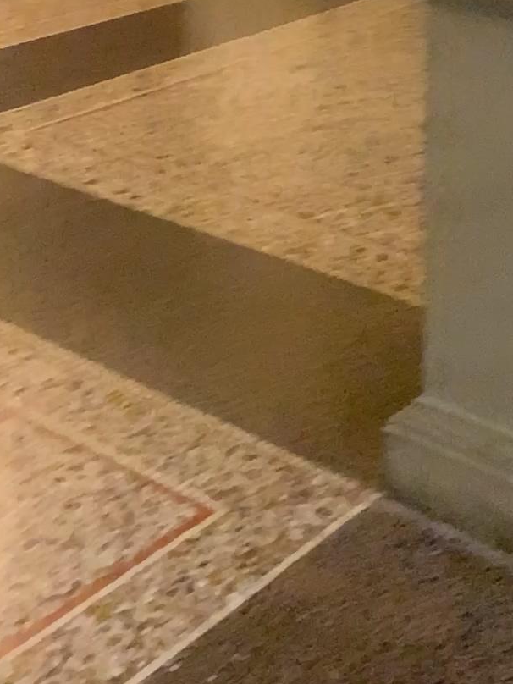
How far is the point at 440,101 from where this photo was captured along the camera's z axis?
1.76 metres

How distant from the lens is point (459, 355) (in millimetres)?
1930

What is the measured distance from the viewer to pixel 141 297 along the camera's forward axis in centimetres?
277

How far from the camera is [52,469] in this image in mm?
2244

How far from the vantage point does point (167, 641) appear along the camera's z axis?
1.87m

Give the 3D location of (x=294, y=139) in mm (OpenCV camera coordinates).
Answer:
(100, -545, 3592)

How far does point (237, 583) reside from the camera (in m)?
1.97

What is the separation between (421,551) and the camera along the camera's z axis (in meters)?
2.01

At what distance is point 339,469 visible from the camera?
7.26 ft

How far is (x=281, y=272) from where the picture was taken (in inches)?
112
